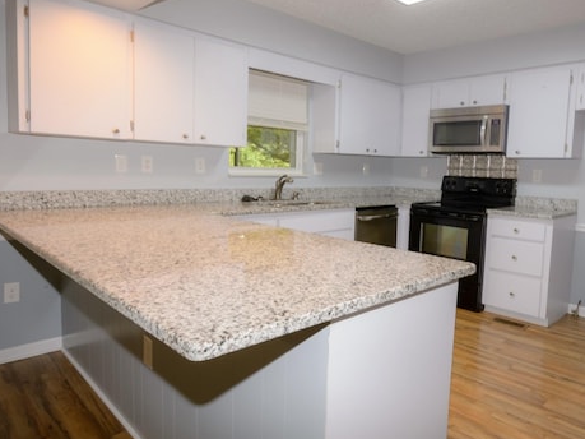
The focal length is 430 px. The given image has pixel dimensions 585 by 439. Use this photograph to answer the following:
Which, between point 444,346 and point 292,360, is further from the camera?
point 444,346

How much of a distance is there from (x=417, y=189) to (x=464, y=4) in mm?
2162

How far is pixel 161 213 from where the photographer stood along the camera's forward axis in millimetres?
2576

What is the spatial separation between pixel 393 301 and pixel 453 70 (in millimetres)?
3563

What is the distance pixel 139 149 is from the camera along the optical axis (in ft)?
10.1

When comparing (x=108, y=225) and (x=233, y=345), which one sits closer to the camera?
(x=233, y=345)

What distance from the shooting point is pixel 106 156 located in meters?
2.96

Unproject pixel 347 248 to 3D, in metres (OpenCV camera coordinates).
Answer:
(0.20, 0.10, 1.51)

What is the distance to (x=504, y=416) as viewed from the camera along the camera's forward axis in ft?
6.79

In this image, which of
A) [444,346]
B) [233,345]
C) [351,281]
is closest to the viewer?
[233,345]

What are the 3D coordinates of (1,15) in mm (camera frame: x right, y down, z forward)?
(-1628, -1150, 2564)

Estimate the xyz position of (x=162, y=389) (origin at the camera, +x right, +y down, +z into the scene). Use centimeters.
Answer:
(-49, 65, 174)

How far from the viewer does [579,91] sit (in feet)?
10.5

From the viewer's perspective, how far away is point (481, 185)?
13.2 feet

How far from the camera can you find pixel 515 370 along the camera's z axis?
8.33 feet

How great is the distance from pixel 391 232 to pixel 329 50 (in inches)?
70.6

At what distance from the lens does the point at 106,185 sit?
2968 mm

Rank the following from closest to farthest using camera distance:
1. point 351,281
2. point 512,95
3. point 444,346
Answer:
point 351,281, point 444,346, point 512,95

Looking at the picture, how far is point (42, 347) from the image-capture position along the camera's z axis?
290 cm

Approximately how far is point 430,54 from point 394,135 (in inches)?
34.8

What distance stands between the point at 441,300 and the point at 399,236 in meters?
2.98

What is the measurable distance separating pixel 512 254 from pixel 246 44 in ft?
8.86

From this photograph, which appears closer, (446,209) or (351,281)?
(351,281)
